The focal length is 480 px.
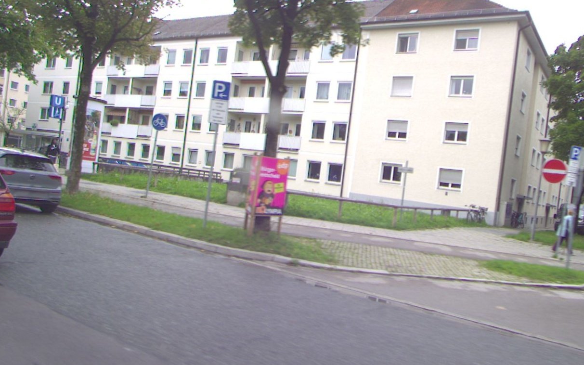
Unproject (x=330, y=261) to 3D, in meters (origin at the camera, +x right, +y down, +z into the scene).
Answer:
(0.80, 1.55, 9.70)

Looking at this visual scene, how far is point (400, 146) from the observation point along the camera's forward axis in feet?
105

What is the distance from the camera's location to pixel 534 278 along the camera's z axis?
1034 cm

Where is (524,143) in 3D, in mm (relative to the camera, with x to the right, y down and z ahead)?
(16832, -2724, 32711)

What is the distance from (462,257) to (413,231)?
4842 millimetres

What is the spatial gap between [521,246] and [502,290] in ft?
27.0

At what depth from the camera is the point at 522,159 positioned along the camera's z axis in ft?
107

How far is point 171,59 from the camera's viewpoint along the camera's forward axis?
4722cm

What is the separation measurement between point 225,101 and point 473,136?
22007 mm

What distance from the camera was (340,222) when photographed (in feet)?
54.7

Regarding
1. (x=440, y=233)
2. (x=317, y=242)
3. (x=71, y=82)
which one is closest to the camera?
(x=317, y=242)

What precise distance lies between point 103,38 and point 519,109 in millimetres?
25551

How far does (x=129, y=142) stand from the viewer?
49724mm

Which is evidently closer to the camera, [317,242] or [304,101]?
[317,242]

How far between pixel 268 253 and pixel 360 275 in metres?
1.90

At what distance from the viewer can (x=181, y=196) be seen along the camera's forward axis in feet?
64.8

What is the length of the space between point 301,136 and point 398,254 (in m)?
26.0

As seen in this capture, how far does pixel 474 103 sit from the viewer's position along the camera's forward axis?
2896cm

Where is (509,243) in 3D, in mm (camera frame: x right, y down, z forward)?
(7939, 2144, 16557)

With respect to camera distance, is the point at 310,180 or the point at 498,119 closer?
the point at 498,119

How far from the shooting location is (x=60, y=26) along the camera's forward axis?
14.7 m

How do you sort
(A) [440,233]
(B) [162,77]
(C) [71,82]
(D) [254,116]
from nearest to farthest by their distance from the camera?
(A) [440,233] → (D) [254,116] → (B) [162,77] → (C) [71,82]
